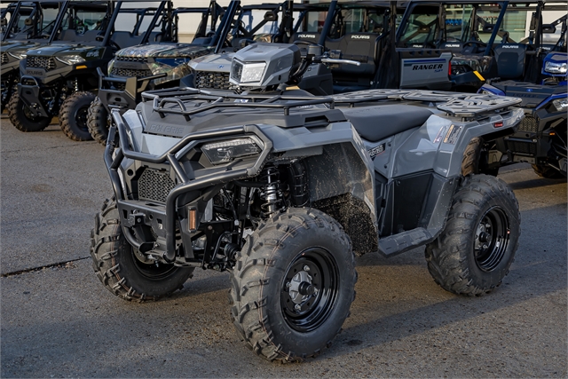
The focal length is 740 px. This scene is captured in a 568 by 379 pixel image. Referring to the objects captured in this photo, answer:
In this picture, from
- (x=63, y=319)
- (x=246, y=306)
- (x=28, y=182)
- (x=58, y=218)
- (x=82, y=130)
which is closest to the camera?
(x=246, y=306)

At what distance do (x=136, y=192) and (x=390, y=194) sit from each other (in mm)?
1557

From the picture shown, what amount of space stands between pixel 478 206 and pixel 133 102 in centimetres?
642

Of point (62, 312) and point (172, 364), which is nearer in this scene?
point (172, 364)

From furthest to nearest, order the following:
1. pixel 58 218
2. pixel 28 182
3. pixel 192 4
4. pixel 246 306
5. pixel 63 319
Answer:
pixel 192 4
pixel 28 182
pixel 58 218
pixel 63 319
pixel 246 306

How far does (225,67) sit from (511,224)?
17.4ft

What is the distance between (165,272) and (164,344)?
703 millimetres

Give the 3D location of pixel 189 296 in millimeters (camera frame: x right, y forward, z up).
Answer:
(-615, 4809, -693)

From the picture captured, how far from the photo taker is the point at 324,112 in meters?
3.88

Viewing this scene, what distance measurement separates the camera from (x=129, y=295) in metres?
4.51

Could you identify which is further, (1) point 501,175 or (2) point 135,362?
(1) point 501,175

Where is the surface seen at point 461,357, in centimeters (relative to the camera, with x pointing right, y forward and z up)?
(95, 395, -90)

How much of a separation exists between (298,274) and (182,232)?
640 mm

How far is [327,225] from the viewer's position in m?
3.83

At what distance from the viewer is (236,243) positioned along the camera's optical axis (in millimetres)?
4008

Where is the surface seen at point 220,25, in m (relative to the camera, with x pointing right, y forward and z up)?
(-1.07, 12.44, 2.76)

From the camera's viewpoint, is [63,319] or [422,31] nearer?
[63,319]

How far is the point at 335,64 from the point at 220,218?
7011 mm

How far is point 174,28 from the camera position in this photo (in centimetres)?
1390

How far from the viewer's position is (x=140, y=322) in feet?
14.3

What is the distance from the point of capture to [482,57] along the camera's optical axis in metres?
11.6

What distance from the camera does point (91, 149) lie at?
10820mm

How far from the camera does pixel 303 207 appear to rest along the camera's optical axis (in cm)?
404
